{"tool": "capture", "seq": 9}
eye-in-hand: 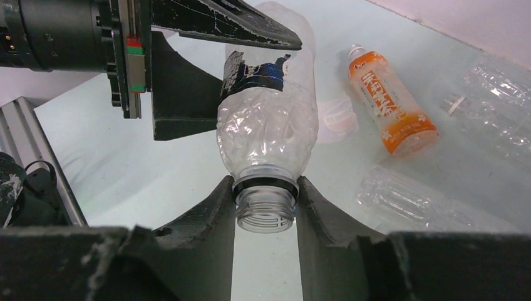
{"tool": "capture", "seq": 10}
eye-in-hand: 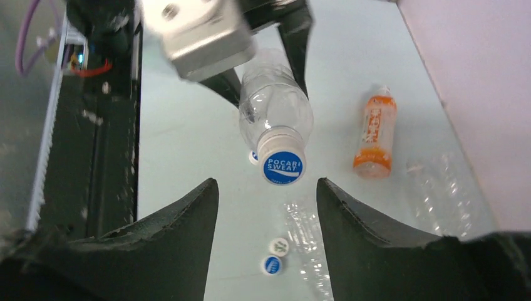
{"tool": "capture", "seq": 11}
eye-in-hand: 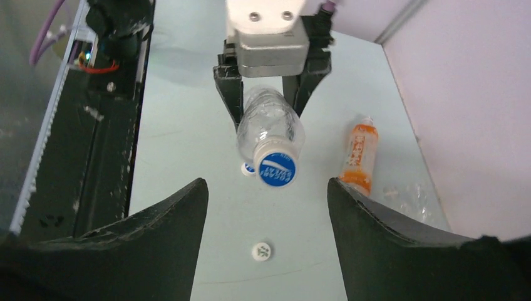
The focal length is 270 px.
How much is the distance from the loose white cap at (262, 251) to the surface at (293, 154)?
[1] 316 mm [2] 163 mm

1

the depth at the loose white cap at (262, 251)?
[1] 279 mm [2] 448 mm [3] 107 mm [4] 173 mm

2

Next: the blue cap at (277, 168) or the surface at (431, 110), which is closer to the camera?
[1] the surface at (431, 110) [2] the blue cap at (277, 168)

2

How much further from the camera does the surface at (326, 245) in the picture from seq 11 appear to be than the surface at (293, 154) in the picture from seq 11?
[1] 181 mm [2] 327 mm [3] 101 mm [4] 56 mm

2

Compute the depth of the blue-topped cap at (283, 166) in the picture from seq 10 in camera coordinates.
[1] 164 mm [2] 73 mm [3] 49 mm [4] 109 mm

1

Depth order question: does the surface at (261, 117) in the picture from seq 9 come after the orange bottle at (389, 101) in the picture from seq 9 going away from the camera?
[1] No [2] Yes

1

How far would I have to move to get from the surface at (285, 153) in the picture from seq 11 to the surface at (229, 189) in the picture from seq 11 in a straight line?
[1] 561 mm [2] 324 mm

2

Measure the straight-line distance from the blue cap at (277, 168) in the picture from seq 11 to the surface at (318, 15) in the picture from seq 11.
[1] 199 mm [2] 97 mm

2

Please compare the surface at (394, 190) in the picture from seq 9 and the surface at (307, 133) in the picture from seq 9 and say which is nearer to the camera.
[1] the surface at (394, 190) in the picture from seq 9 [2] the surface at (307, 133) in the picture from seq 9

2

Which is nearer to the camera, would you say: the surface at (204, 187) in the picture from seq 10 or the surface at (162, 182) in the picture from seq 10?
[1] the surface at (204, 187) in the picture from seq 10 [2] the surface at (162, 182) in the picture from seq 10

1

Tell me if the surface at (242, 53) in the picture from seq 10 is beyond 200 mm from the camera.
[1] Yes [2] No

2

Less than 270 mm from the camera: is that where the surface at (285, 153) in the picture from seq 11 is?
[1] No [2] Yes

2

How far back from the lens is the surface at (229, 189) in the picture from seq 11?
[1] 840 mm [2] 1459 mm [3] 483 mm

3

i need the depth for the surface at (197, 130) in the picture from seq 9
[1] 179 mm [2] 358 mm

1

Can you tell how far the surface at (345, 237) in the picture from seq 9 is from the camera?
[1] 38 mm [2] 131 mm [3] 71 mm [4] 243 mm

3

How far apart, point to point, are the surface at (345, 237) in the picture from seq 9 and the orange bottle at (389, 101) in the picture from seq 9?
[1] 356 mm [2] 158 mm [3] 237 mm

1

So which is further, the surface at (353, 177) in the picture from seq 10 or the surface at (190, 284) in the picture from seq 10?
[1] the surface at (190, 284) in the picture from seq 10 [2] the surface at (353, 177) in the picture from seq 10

2

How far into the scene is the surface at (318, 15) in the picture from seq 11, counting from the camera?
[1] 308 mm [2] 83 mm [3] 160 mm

3

